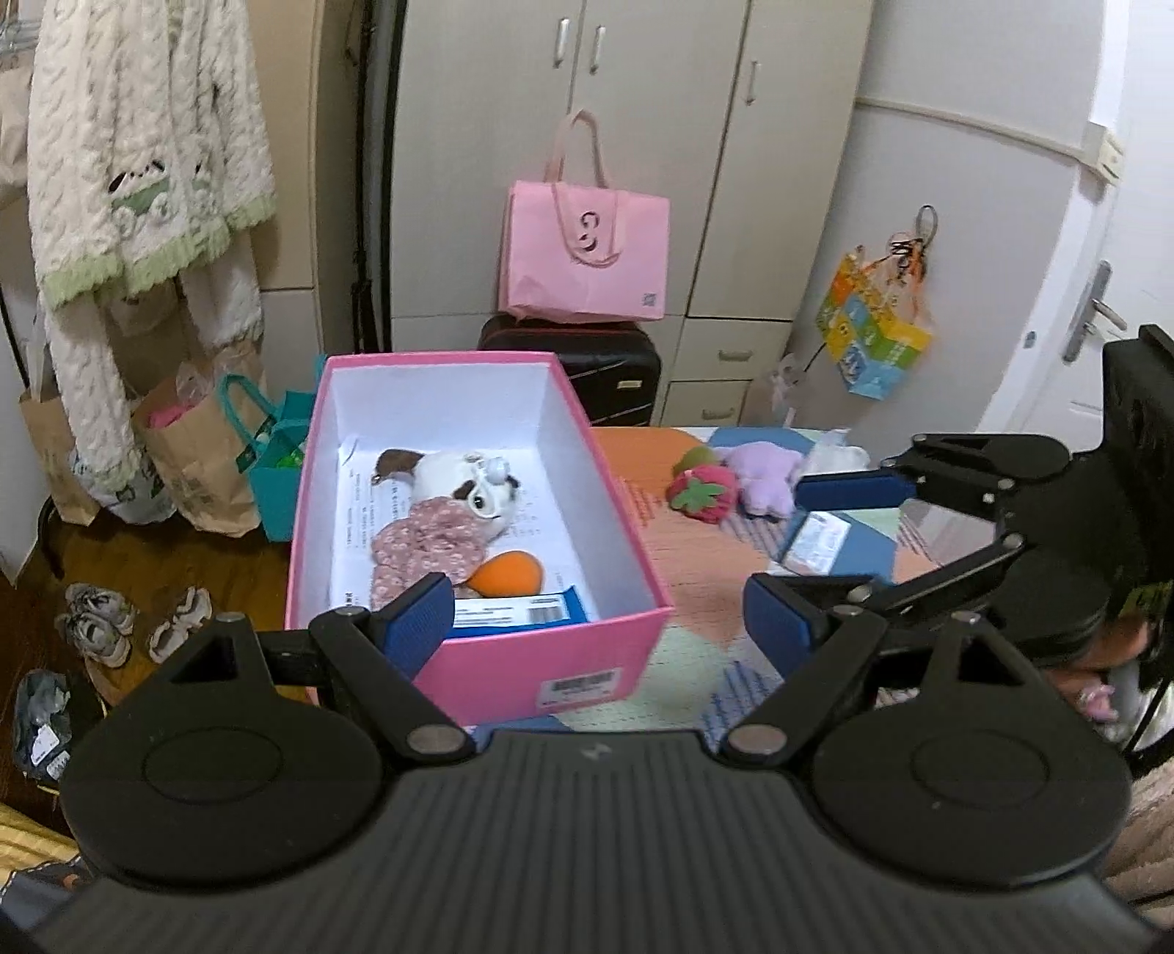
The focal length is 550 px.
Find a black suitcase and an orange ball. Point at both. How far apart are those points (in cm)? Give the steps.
Black suitcase: pixel (588, 360), depth ≈ 104.1 cm
Orange ball: pixel (507, 573), depth ≈ 38.0 cm
Difference in the image plane ≈ 26.8 cm
Depth difference = 104.1 − 38.0 = 66.1 cm
Total distance = √(difference in the image plane² + depth difference²) = √(26.8² + 66.1²) = 71.3 cm
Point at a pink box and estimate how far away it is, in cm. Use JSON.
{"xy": [617, 646], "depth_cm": 29.0}
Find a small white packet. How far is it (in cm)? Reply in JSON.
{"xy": [815, 544], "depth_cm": 47.5}
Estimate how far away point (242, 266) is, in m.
0.957
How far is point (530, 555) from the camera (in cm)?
39.9
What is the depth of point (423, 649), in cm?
12.0
